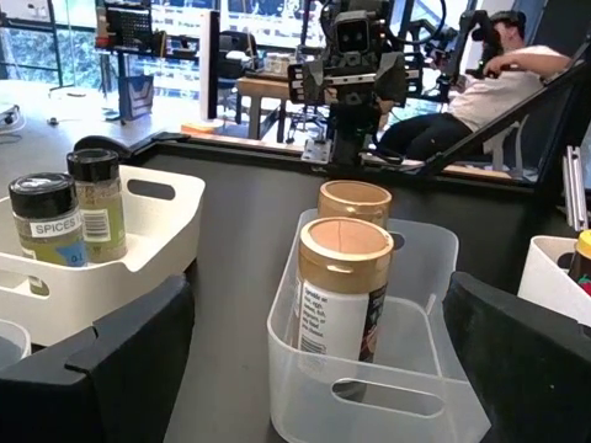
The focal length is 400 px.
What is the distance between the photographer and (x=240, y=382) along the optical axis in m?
0.28

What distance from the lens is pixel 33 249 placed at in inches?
11.77

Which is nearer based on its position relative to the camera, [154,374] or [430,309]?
[154,374]

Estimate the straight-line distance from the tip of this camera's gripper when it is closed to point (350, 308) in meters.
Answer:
0.14

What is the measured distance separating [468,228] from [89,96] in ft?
14.28

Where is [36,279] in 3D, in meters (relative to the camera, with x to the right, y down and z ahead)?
(-0.179, 0.040, 0.267)

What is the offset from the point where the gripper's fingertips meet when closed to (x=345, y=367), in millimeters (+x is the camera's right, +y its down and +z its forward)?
(20, 56, 98)

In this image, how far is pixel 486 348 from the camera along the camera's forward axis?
0.09m

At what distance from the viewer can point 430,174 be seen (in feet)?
2.41

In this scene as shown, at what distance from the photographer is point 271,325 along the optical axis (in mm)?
227

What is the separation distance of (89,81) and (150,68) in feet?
2.76

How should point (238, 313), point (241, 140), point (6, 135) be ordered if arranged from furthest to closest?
point (6, 135)
point (241, 140)
point (238, 313)

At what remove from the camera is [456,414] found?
0.21m

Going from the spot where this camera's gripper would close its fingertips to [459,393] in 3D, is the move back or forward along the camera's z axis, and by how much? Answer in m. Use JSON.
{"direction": "forward", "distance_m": 0.094}

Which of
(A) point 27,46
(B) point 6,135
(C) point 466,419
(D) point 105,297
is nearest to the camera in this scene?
(C) point 466,419

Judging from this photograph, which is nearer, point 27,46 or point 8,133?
point 8,133

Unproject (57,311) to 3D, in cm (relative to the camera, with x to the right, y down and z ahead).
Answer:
(-16.8, 6.4, 27.2)

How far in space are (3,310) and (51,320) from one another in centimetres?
4.0

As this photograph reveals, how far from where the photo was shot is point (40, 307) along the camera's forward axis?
0.27 meters

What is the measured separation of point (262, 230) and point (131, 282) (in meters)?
0.21

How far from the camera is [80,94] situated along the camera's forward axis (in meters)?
3.95

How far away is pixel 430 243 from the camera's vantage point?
0.37 metres

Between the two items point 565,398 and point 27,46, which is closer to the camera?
point 565,398

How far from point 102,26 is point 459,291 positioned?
12.989 ft

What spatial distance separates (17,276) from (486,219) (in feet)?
1.88

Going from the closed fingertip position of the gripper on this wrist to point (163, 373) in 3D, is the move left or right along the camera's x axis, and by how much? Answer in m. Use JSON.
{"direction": "left", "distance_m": 0.034}

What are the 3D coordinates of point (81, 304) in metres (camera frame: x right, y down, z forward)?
(-0.148, 0.058, 0.269)
